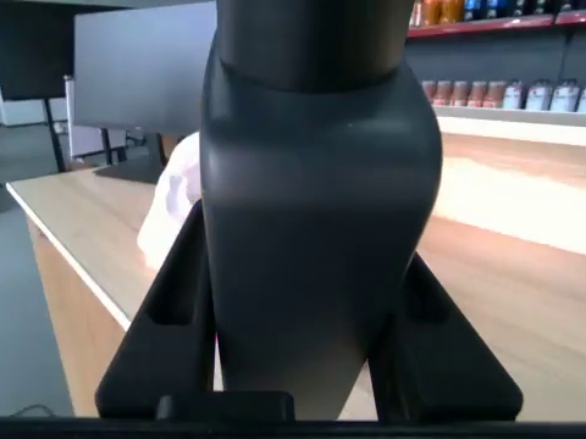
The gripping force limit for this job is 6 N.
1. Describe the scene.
A black gripper fills the middle of the view, above a light wood-toned surface. A whitish object is partly hidden behind it, and dark and grey monitor-like panels stand on the left. Rows of colourful containers line shelves in the upper right.
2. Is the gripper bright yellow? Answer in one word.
No
3. From the camera, how far is the spot at pixel 562,145 in inches? Reply in plain English.
Somewhere near 21.1 inches.
4. If I'm looking through this camera, how far away is the bottle seen at 313,182 in inches? Reply in plain English.
Looks like 2.2 inches.
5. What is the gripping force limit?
6 N
